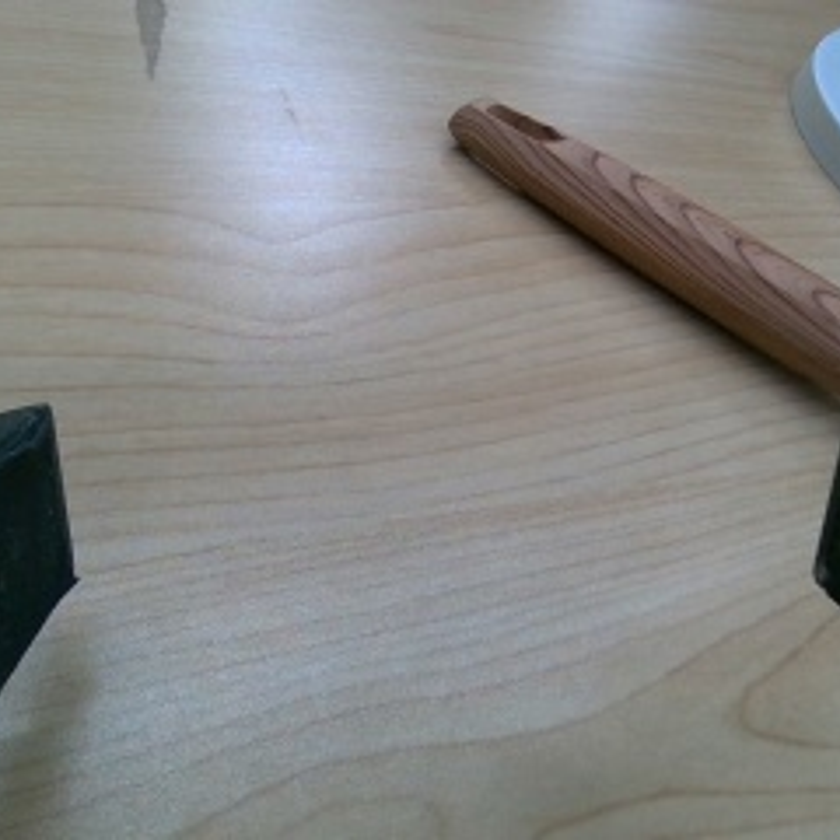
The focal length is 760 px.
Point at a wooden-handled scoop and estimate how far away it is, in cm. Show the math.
Pixel: (799, 320)
Edges: (659, 280), (703, 208)
Apparent size = √((703 - 659)² + (280 - 208)²) = 84 px
Actual size ≈ 1.9 cm
Distance from the camera = focal length · actual size / apparent size = 760 · 1.9 / 84 = 17.2 cm
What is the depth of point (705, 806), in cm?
11.3
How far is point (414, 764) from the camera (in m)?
0.108
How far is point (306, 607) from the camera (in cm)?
11.9
